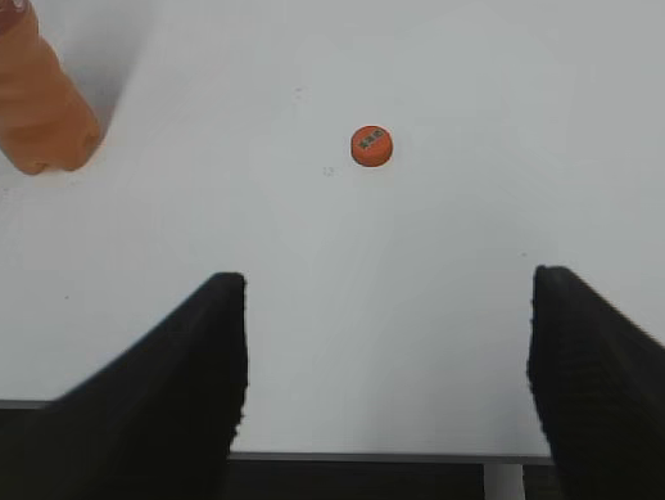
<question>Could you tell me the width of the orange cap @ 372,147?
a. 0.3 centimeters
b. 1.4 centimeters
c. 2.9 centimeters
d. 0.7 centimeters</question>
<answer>c. 2.9 centimeters</answer>
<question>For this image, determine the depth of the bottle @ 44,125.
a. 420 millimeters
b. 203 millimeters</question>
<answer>a. 420 millimeters</answer>
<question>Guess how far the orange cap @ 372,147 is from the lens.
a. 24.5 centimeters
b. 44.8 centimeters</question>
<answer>b. 44.8 centimeters</answer>
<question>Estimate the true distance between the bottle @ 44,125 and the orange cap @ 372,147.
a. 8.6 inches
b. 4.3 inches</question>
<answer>a. 8.6 inches</answer>
